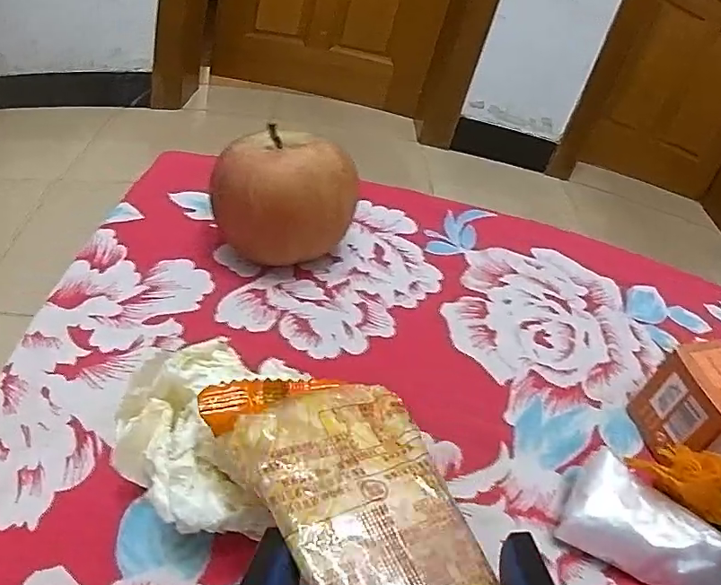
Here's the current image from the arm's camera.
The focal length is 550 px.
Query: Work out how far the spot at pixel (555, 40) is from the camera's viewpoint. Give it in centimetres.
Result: Looks like 151.6 centimetres.
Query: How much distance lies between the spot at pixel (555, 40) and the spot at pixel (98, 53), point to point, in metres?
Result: About 1.415 metres apart.
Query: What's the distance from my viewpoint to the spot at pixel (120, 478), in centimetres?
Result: 16.8 centimetres or so.
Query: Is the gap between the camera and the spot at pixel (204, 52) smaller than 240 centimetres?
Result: yes
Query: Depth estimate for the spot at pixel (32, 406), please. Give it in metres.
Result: 0.182 metres or so.
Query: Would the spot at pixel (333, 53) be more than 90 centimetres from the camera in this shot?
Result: yes
